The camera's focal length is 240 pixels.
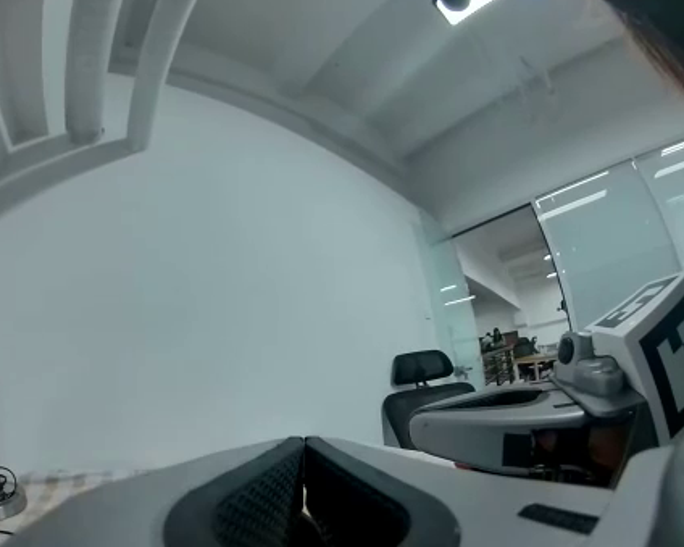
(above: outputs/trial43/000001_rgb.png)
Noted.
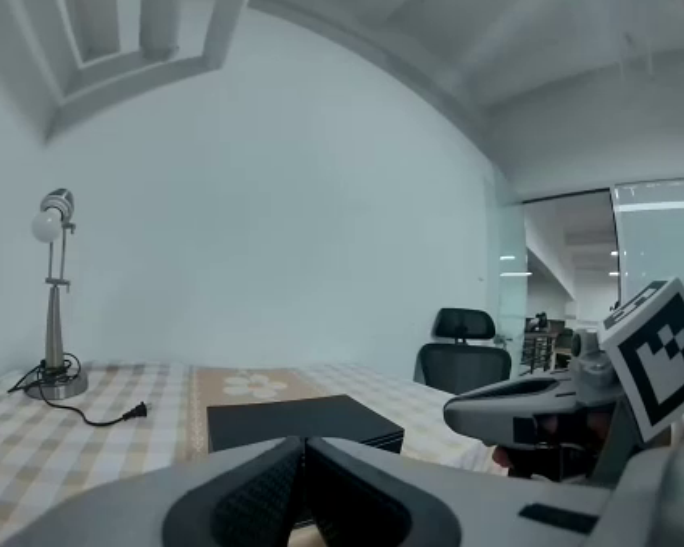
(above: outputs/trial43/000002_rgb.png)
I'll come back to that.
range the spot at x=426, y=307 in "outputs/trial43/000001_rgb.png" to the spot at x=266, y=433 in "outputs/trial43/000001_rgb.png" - 4.8 ft
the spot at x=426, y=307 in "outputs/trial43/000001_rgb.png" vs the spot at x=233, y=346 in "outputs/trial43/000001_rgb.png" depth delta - 3.5 ft
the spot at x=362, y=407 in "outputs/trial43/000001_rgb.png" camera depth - 3.3 ft
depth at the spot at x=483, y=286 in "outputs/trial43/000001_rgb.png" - 13.4 ft
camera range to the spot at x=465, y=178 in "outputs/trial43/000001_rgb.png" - 8.7 ft
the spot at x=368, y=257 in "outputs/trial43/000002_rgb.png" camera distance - 3.5 ft
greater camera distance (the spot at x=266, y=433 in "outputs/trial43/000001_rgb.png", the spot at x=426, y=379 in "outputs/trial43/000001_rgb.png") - the spot at x=426, y=379 in "outputs/trial43/000001_rgb.png"
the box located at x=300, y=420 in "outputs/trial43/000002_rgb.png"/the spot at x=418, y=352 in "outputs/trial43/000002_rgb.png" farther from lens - the spot at x=418, y=352 in "outputs/trial43/000002_rgb.png"
